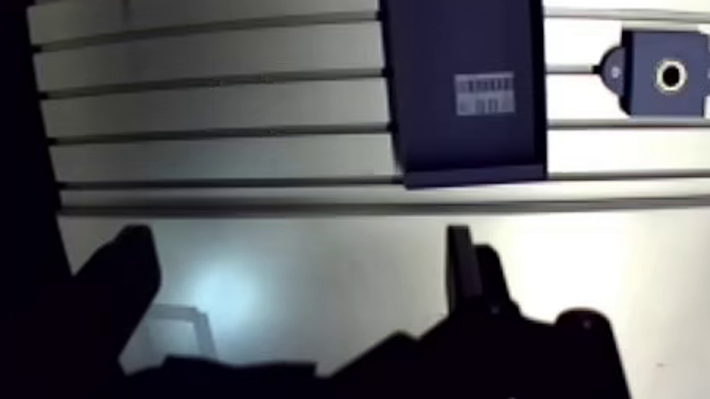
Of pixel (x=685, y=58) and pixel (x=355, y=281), pixel (x=685, y=58) is higher.
